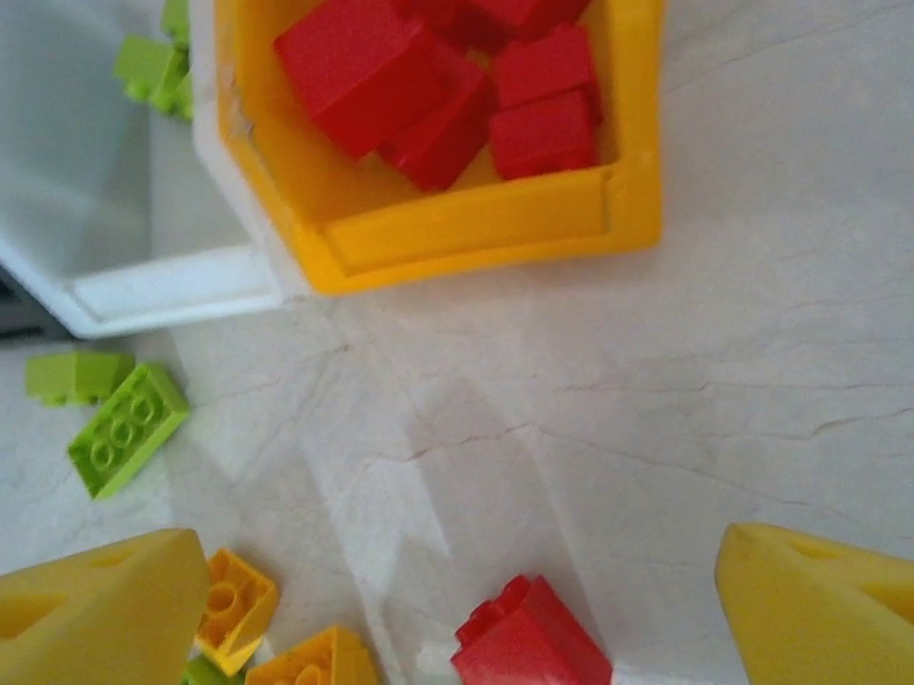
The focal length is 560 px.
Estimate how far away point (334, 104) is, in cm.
16.7
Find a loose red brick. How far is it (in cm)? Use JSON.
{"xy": [531, 644], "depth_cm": 16.9}
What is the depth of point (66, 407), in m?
0.289
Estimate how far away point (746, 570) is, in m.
0.085
